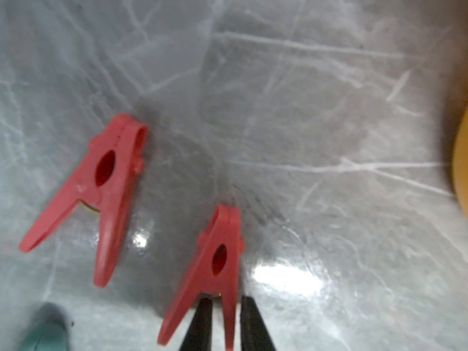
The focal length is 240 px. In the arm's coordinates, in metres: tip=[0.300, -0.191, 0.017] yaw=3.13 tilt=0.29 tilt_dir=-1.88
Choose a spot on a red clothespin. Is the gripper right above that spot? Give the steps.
Red clothespin: pixel (101, 181)
Spot straight below the gripper: (230, 309)
Gap right in the image ≈ -0.042 m
Gap up in the image ≈ 0.051 m
Image right, in the arm's axes = (cos(yaw), sin(yaw)) = (cos(3.13), sin(3.13)) = (-1.000, 0.012)
Image up, in the arm's axes = (-sin(yaw), cos(yaw)) = (-0.012, -1.000)
Move = gap right * image right + gap up * image up = -0.042 * (-1.000, 0.012) + 0.051 * (-0.012, -1.000) = (0.041, -0.052) m
Goal = tip + move = (0.300, -0.191) + (0.041, -0.052) = (0.341, -0.243) m
Distance to move = sqrt(0.041^2 + (-0.052)^2) = 0.066 m
Lined up (within 0.02 m)? 0.066 >= 0.02, so no
